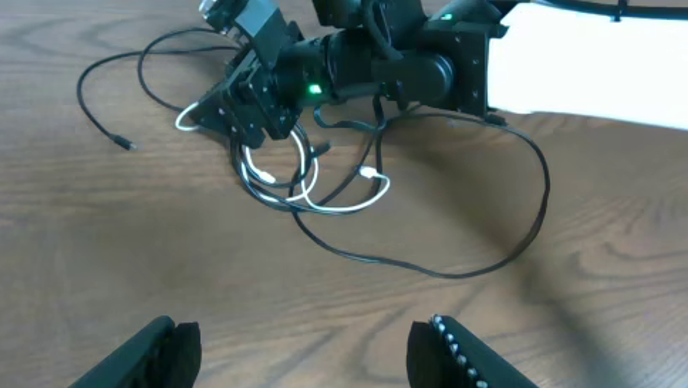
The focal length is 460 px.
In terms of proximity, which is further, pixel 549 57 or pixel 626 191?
pixel 626 191

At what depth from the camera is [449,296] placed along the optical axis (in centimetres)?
53.7

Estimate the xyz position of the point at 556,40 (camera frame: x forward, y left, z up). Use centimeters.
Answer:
(27.1, -12.1, 8.8)

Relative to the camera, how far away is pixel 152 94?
54.0cm

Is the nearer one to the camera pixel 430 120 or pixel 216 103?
pixel 216 103

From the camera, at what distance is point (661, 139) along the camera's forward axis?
2.731 feet

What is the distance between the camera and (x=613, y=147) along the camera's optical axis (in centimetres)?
77.8

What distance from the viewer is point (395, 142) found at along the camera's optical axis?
631 millimetres

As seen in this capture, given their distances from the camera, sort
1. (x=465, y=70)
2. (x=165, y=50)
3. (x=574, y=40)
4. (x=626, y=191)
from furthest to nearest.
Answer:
(x=626, y=191)
(x=165, y=50)
(x=465, y=70)
(x=574, y=40)

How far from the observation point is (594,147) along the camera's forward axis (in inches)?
30.04

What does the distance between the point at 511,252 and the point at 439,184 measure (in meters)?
0.12

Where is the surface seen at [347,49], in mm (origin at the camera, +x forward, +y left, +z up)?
(355, -2, 112)

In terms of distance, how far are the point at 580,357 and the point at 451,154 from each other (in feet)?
0.95

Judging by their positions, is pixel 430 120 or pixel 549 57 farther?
pixel 430 120

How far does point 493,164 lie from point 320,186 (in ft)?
0.88

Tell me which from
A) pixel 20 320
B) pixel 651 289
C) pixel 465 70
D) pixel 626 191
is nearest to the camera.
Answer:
pixel 465 70

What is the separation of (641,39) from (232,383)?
397mm

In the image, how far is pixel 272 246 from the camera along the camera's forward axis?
49.5cm

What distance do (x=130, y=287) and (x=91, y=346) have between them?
59 millimetres

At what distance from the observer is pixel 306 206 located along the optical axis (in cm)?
53.2

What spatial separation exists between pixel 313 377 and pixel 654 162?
0.68 metres

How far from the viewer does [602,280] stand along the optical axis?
62.4cm

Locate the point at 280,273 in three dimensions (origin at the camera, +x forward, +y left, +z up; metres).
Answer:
(0.483, 0.067, -0.083)
